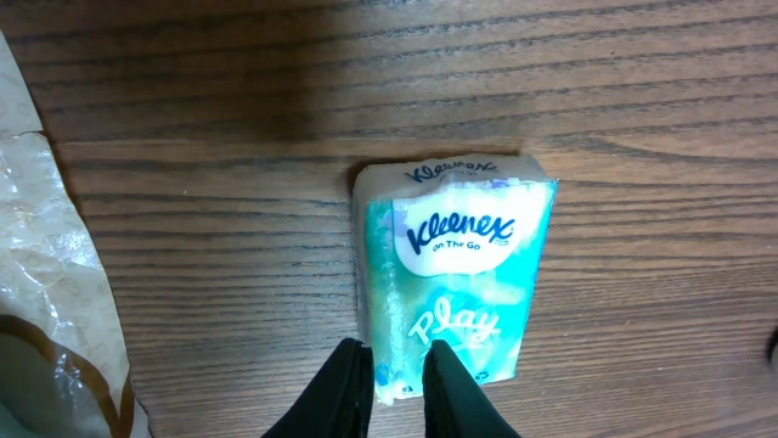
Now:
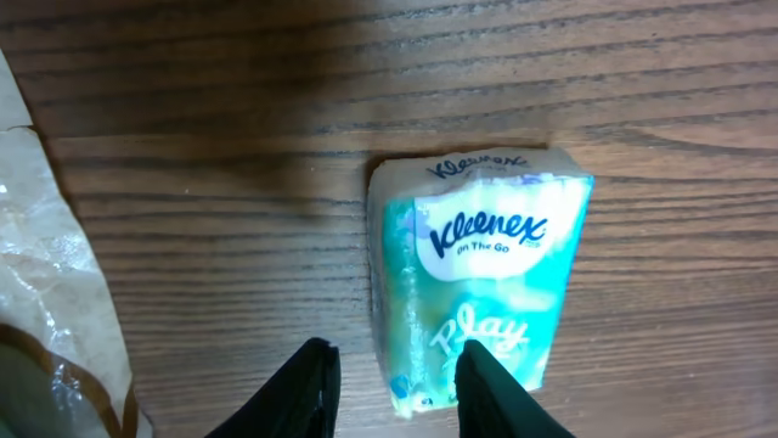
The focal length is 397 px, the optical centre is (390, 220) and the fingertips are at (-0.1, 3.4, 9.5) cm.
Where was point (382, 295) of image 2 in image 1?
[365, 289]
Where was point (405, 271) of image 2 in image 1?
[385, 267]
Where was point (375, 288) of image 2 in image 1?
[359, 284]
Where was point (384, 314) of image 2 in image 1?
[367, 307]
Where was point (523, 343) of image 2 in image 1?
[495, 334]
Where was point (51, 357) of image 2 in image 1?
[54, 347]
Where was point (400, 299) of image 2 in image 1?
[381, 293]
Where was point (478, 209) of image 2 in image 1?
[451, 210]
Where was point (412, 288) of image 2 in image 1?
[391, 282]
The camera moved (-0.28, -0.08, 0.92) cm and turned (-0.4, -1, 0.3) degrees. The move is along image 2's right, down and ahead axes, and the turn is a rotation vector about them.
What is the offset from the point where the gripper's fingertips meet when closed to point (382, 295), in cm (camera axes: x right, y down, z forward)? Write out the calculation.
Match in image 1: (365, 289)
Lens distortion: small
With the camera's turn undone = (365, 289) rotated by (0.4, 1, -0.3) degrees = (372, 286)
Disparity in x = 372 - 382 = -10 px
Pixels from centre = 372 - 390 = -18 px
Depth = (focal length * move right - pixels from centre * move ahead) / disparity = (397 * (-0.28) - (-18) * 0.92) / (-10) = (-111.16 - (-16.56)) / (-10) = -94.6 / (-10) = 9.5 cm
Right of the camera = (x - centre x) * depth / focal length = (382 - 390) * 9.5 / 397 = -0.2 cm
Down from the camera = (y - centre y) * depth / focal length = (295 - 220) * 9.5 / 397 = 1.8 cm
Offset = (right, down, depth) - fingertips = (-0.2, 1.8, 9.5) - (-0.1, 3.4, 9.5) = (-0.1, -1.6, 0.0) cm
Is that point where the fingertips would close? maybe
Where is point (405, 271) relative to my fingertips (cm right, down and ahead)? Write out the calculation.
Match in image 1: (385, 267)
Lens distortion: small
With the camera's turn undone = (385, 267) rotated by (0.4, 1, -0.3) degrees = (392, 264)
Disparity in x = 392 - 405 = -13 px
Pixels from centre = 392 - 390 = 2 px
Depth = (focal length * move right - pixels from centre * move ahead) / disparity = (397 * (-0.28) - 2 * 0.92) / (-13) = (-111.16 - 1.84) / (-13) = -113 / (-13) = 8.7 cm
Right of the camera = (x - centre x) * depth / focal length = (405 - 390) * 8.7 / 397 = 0.3 cm
Down from the camera = (y - centre y) * depth / focal length = (271 - 220) * 8.7 / 397 = 1.1 cm
Offset = (right, down, depth) - fingertips = (0.3, 1.1, 8.7) - (-0.1, 3.4, 9.5) = (0.4, -2.3, -0.8) cm
Is that point where the fingertips would close? no
